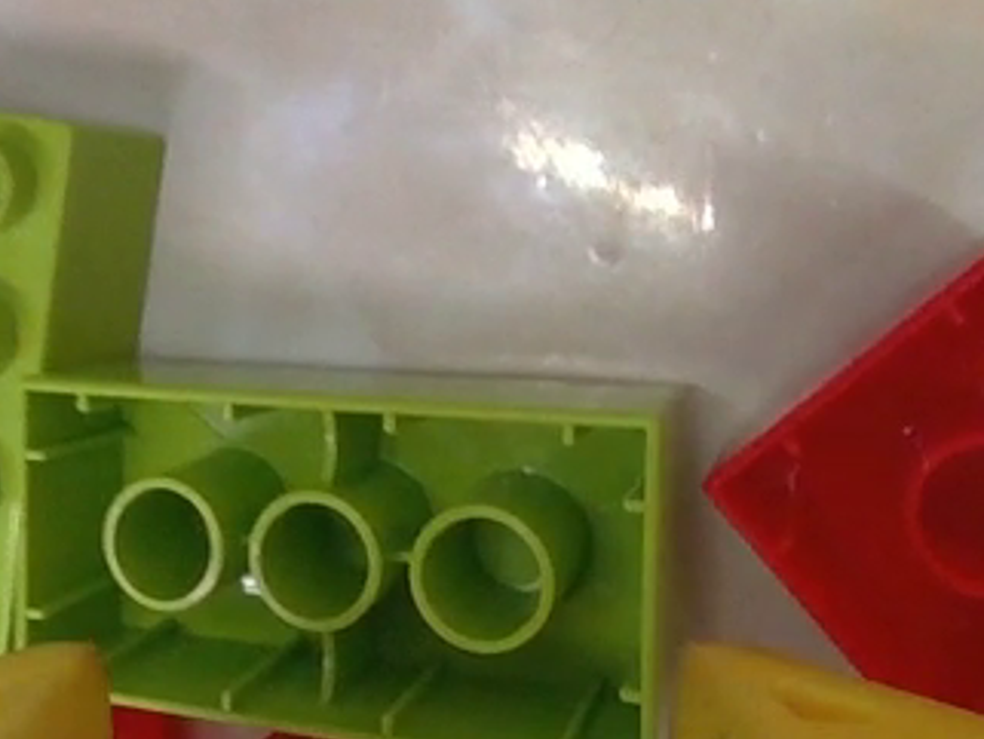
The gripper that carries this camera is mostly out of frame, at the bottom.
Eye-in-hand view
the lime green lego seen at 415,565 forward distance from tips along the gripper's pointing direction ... 1.7 centimeters
